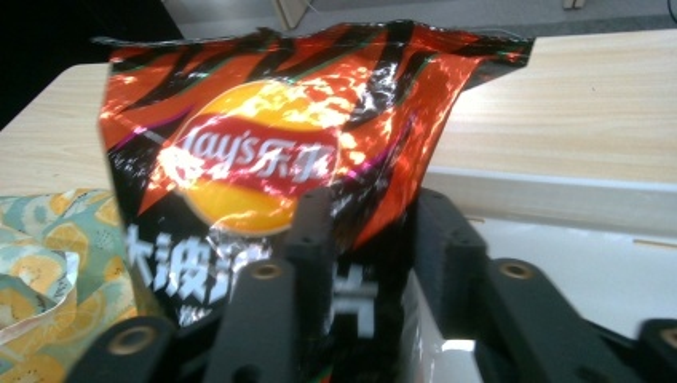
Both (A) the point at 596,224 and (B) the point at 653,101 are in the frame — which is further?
(B) the point at 653,101

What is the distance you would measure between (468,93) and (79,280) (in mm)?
359

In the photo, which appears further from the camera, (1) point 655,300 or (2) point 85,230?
(2) point 85,230

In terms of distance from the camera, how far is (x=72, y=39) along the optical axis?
1135 millimetres

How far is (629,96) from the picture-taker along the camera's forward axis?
10.84 inches

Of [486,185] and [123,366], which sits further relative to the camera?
[486,185]

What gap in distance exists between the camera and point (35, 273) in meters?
0.247

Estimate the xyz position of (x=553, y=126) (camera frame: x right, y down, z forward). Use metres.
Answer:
(0.174, -0.053, 0.277)

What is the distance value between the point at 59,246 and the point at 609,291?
0.395 meters

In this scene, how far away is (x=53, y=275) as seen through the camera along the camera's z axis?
248 millimetres

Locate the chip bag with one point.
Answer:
(264, 160)

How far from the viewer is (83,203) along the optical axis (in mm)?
310

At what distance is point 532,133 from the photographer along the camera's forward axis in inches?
10.96

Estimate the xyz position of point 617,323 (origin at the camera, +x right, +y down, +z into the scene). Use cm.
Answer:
(15.9, 7.4, 19.5)

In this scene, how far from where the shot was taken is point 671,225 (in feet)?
0.678

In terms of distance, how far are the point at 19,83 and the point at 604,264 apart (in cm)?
138.7

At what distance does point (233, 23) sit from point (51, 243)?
1.899 m

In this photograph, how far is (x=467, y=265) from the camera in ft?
0.244
